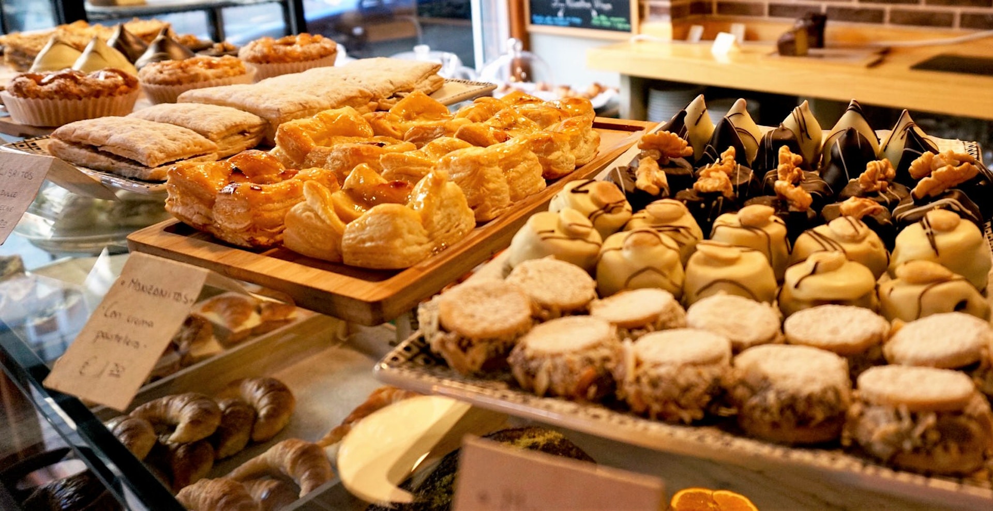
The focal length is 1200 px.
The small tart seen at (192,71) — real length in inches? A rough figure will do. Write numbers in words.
Four inches

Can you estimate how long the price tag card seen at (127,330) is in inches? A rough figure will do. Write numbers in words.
Three inches

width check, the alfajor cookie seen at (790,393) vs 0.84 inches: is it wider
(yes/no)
Yes

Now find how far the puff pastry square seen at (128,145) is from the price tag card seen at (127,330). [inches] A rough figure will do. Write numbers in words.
Eleven inches

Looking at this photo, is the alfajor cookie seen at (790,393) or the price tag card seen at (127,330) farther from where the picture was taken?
The price tag card

